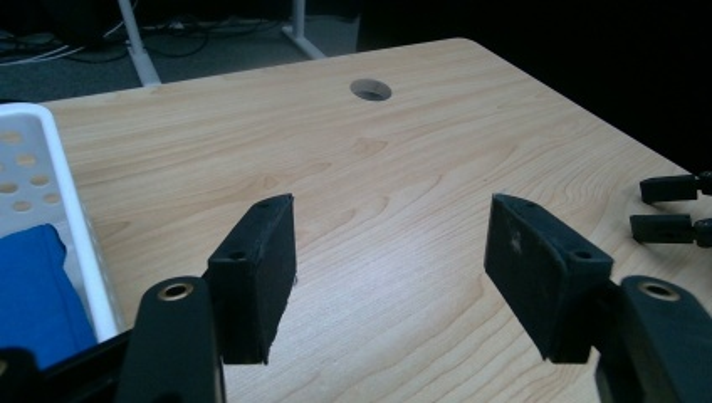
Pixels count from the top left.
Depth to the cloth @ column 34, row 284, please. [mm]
163 millimeters

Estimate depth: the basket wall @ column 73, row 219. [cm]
15.4 centimeters

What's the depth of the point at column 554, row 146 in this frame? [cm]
40.2 centimeters

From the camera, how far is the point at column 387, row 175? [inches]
12.9 inches

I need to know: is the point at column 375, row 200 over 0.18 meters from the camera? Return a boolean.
true

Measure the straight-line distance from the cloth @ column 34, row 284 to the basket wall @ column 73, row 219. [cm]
3.9 centimeters

